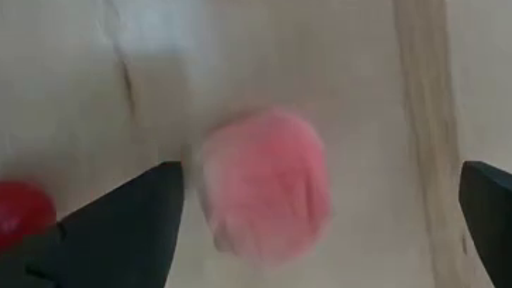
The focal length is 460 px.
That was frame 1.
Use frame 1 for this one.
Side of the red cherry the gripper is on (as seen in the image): right
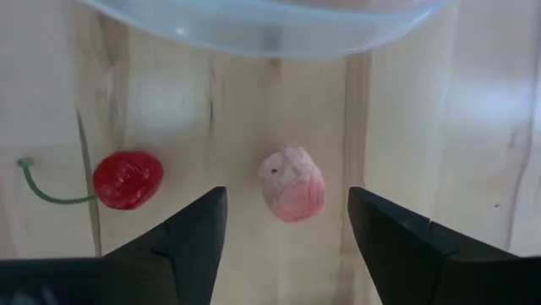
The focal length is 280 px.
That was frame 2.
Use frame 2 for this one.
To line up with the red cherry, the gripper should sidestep left.
